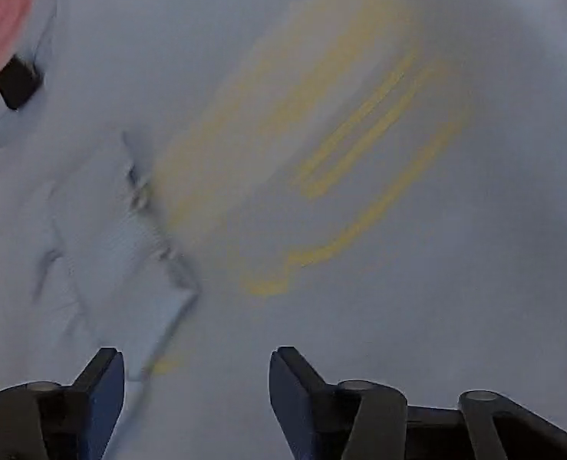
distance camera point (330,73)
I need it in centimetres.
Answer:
18.5 cm.
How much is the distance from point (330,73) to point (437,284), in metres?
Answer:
0.077 m.
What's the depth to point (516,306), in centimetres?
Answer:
14.1 cm.
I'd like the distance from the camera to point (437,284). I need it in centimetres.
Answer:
15.6 cm.
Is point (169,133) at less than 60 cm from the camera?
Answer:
Yes.
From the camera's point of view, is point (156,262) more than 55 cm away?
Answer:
No.
